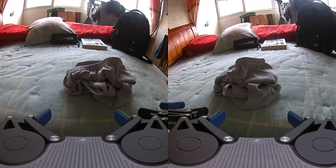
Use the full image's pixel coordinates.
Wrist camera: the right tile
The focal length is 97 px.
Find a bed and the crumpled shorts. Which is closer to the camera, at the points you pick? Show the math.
Bed: at (312, 80), depth ≈ 31.1 cm
Crumpled shorts: at (247, 84), depth ≈ 23.7 cm
Comparison: 23.7 < 31.1
Answer: crumpled shorts
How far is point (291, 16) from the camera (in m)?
1.351
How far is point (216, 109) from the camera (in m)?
0.267
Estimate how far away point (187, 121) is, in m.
0.067
